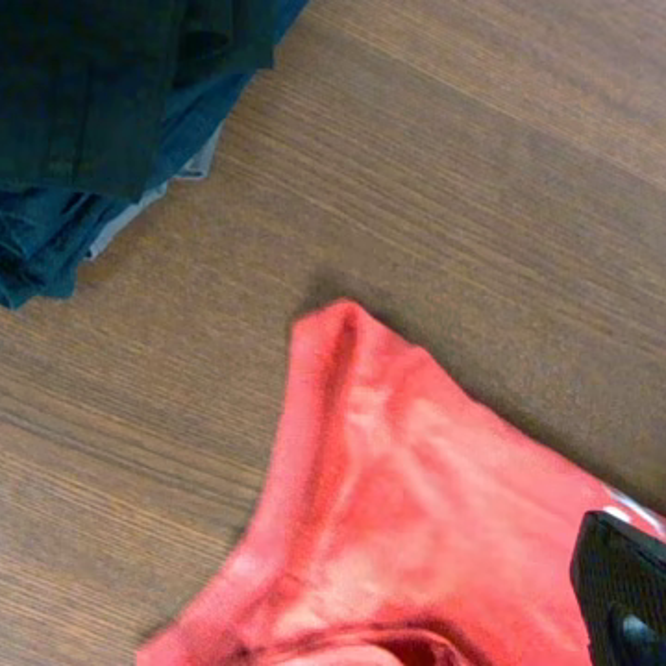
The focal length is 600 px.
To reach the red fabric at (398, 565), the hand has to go right.
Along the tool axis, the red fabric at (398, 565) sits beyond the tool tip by 5.9 inches.
